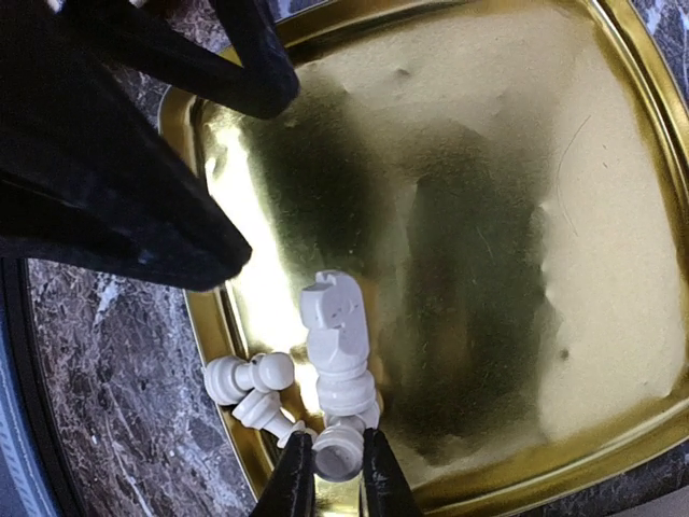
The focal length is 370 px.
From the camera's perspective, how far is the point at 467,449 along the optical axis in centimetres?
10.9

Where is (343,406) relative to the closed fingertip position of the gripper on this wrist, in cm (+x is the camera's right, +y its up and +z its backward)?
(0.2, 1.2, -0.1)

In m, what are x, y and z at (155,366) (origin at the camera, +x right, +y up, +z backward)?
(-0.079, -0.047, -0.146)

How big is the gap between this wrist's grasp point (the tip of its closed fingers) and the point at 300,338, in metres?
0.041

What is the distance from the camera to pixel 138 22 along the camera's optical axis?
3.01 inches

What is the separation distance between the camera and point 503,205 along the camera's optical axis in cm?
10.5

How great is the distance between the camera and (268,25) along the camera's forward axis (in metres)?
0.076

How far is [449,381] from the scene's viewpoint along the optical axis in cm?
11.0

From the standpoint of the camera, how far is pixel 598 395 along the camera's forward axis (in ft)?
0.315

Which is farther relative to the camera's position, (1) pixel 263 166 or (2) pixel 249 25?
(1) pixel 263 166

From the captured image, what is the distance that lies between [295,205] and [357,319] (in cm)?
4.8

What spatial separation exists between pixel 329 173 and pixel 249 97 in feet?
0.128

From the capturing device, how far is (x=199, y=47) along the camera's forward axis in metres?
0.085

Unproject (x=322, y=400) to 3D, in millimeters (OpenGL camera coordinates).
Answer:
(-3, -39, -97)

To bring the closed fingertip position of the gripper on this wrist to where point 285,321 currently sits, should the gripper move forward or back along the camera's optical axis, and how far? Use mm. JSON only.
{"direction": "forward", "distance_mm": 32}

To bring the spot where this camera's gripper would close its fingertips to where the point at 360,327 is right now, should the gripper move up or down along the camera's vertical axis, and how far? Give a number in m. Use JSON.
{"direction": "up", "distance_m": 0.034}

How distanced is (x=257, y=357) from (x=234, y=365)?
0.035ft

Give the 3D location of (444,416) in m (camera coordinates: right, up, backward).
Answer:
(0.036, -0.052, -0.111)

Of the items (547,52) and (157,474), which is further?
(157,474)

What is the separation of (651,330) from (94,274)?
234 millimetres

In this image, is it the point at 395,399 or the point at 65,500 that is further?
the point at 65,500

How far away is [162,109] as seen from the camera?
0.424 feet

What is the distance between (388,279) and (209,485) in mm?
125

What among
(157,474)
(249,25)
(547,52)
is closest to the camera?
(249,25)

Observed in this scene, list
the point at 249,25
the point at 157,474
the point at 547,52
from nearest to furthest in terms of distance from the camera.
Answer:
the point at 249,25, the point at 547,52, the point at 157,474

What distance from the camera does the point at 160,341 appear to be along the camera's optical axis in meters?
0.144

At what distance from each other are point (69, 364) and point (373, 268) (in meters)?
0.177
